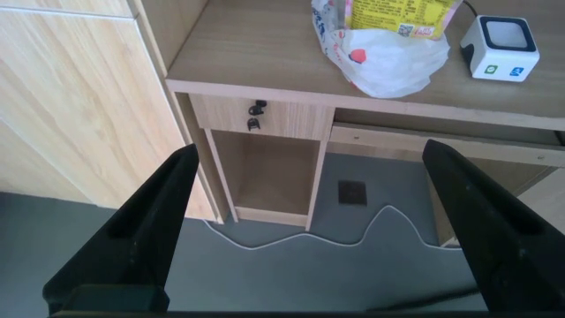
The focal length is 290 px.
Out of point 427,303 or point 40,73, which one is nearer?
point 40,73

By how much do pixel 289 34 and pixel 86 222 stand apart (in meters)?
1.014

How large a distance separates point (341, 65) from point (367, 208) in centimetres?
74.6

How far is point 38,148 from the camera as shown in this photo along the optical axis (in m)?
0.774

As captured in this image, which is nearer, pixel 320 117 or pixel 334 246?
pixel 320 117

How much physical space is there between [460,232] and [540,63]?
2.285 ft

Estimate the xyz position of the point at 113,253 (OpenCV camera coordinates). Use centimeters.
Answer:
(-4.4, 2.3, 7.7)

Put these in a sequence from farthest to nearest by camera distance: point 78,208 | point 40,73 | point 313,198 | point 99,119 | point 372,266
point 78,208
point 372,266
point 313,198
point 99,119
point 40,73

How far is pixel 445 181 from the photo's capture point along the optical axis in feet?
0.373

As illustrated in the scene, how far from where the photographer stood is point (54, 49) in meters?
0.508

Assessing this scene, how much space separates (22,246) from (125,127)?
787mm

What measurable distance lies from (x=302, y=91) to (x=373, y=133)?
0.610ft

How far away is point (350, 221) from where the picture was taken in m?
1.100

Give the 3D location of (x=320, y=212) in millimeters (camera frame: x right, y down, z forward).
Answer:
(150, 181, 1122)

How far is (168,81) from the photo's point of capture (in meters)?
0.532

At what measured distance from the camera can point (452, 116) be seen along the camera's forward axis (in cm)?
51.2

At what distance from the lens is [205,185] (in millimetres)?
840

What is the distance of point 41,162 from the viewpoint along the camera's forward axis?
0.835 metres

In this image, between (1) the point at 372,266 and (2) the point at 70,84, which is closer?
(2) the point at 70,84

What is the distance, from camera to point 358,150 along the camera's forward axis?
1254 millimetres

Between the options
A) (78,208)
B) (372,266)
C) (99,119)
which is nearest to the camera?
(99,119)

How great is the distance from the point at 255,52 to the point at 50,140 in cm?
57.6

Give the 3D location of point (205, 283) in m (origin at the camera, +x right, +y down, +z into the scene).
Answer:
(-0.253, 0.397, 0.976)
